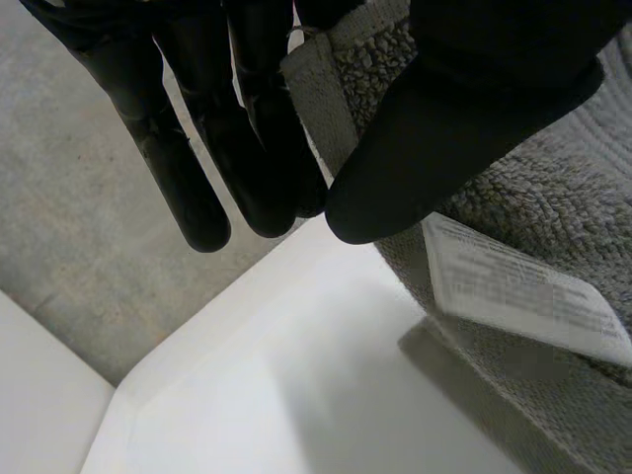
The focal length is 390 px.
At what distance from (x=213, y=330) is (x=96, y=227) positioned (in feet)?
0.67

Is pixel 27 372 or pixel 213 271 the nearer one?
pixel 27 372

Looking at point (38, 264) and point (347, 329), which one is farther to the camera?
point (38, 264)

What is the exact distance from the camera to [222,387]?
12.52 inches

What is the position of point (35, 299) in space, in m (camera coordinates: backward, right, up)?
(-0.476, -0.349, -0.074)

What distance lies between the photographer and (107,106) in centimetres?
46.3

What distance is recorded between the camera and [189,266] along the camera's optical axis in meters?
0.52

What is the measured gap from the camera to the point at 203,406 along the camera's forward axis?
31.5 cm

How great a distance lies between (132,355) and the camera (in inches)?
20.40

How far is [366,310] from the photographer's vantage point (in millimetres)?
272

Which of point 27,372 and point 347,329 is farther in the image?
point 27,372

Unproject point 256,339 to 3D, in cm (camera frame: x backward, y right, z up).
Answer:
(-34.9, -5.5, -8.9)

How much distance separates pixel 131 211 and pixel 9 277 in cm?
16.2

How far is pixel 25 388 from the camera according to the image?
394 millimetres

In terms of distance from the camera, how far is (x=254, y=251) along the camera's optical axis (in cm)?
53.9

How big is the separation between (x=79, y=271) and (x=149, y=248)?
0.09m

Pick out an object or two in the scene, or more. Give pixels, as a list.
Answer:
- towel (533, 197)
- white label (523, 290)

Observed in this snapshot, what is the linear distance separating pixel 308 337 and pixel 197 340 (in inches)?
8.11
